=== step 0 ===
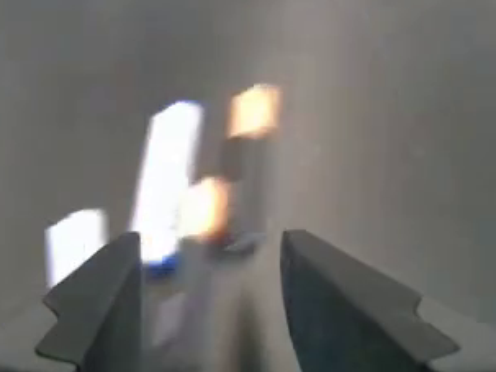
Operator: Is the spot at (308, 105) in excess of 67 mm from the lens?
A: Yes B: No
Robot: A
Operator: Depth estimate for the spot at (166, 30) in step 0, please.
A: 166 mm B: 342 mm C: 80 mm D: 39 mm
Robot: A
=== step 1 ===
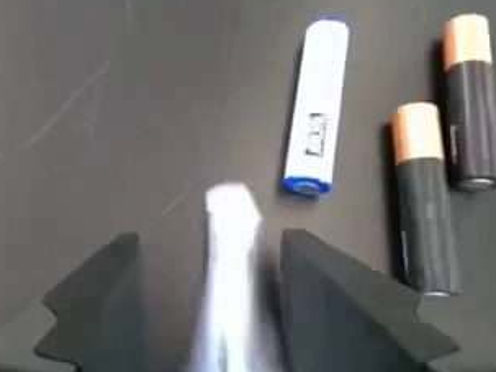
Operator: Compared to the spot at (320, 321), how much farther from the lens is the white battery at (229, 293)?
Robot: 28 mm
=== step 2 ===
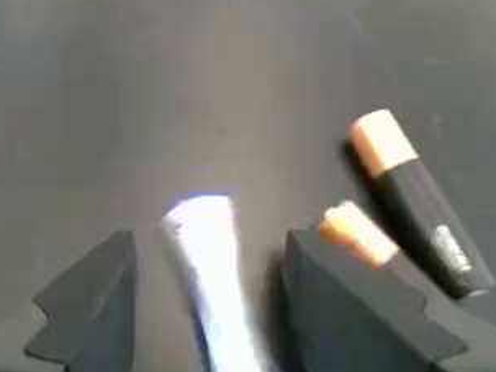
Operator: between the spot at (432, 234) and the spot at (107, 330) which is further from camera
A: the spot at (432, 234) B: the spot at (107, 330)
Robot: A
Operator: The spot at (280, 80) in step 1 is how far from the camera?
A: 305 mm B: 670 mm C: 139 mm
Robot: C
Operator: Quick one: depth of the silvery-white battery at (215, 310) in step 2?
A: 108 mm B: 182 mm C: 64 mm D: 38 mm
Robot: A
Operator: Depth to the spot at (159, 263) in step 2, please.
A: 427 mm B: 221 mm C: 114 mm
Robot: C
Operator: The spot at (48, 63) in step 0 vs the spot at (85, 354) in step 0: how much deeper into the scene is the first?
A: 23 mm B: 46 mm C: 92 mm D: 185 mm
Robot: C
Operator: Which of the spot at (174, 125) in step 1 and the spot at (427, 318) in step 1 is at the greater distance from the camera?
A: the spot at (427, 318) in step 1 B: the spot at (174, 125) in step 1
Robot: B
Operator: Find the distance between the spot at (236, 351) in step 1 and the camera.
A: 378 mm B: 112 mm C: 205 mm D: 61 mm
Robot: B
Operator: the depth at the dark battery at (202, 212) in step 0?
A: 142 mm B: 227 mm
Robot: A
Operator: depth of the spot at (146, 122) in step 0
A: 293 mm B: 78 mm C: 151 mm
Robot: C
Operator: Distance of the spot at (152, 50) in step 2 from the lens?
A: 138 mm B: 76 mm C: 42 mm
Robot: A
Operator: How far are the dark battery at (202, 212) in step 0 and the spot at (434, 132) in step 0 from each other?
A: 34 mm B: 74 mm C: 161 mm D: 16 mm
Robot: B
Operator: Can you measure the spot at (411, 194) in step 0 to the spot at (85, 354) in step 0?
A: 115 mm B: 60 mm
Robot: A
